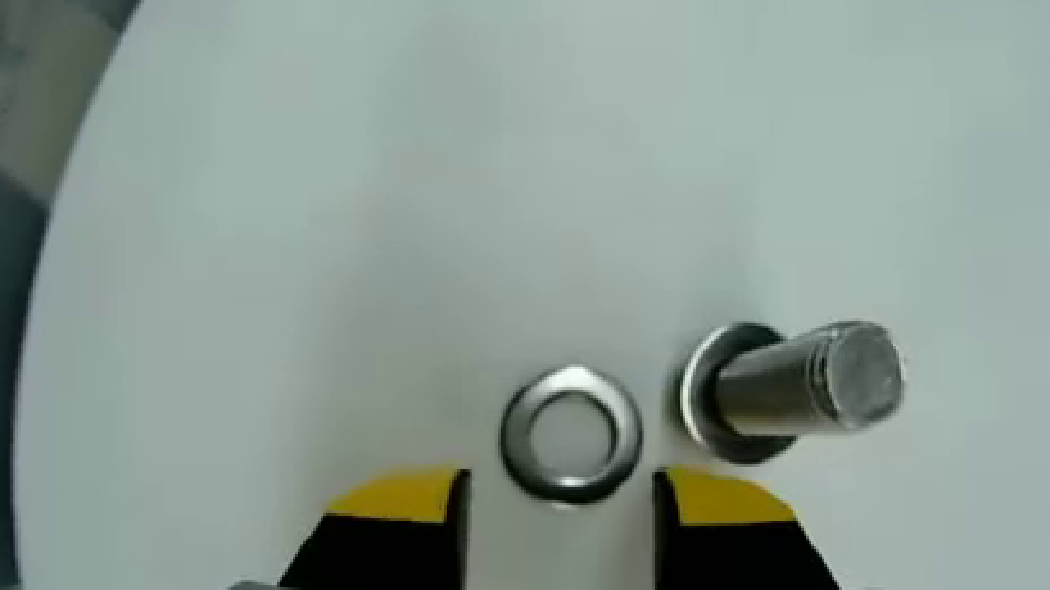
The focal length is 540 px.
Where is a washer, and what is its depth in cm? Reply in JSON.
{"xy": [566, 383], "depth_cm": 13.4}
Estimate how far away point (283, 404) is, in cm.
13.0
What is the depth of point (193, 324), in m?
0.136
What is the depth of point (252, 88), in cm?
16.2
